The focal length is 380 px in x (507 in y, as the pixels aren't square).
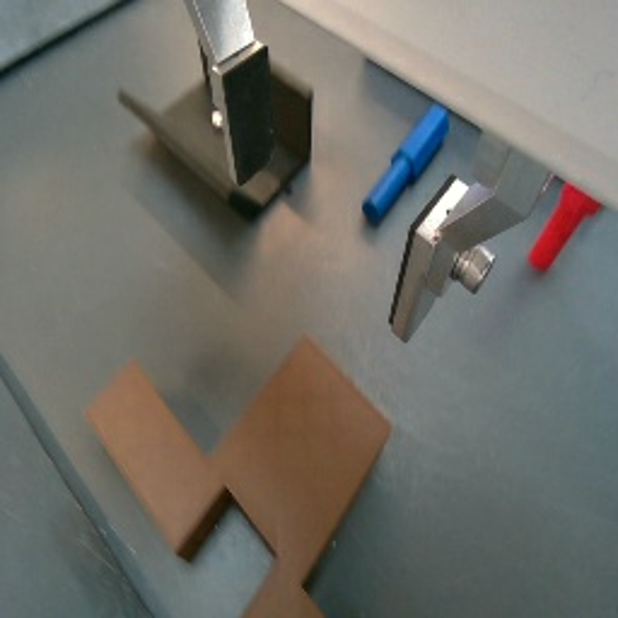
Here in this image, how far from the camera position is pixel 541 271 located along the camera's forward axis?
26.3 cm

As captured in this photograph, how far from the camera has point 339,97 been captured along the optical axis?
13.35 inches

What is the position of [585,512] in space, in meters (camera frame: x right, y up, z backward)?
(0.151, -0.082, -0.199)

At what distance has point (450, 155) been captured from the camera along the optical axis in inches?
12.18

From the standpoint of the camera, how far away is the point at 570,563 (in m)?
0.189

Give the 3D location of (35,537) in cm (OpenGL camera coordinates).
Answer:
(-12.3, -7.9, -17.1)

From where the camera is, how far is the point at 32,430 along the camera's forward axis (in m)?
0.208

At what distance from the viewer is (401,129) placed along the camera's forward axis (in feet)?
1.058

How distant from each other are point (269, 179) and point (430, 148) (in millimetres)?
127

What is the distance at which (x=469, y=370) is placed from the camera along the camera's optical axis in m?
0.232

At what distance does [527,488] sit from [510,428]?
26 millimetres

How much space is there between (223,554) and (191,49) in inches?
13.45

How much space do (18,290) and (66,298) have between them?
0.113 feet

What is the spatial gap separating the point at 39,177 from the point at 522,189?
0.337 meters

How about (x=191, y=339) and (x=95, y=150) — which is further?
(x=95, y=150)

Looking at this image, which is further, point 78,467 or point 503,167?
point 78,467

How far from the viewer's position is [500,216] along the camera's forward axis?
0.312 feet

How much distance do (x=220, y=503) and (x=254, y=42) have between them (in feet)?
0.516

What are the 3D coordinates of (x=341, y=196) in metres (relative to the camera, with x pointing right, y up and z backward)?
(0.030, 0.064, -0.289)

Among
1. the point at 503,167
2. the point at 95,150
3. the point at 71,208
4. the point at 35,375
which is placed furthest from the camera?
the point at 95,150

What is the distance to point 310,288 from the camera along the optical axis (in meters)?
0.255

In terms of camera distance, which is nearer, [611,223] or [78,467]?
[78,467]

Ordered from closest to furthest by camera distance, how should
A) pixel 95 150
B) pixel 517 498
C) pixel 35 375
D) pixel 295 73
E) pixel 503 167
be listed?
pixel 503 167 → pixel 517 498 → pixel 35 375 → pixel 95 150 → pixel 295 73
